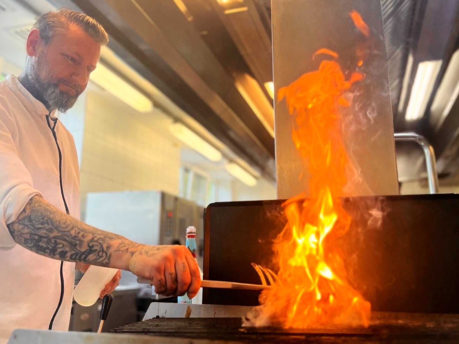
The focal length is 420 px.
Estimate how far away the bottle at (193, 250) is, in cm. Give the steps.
Opposite edges: (191, 225), (184, 303)
True size: about 33.9 cm
Size in the image = sqrt((191 - 184)^2 + (303 - 225)^2) = 78 px
Depth = focal length * true size / size in the image = 420 * 33.9 / 78 = 182.5 cm
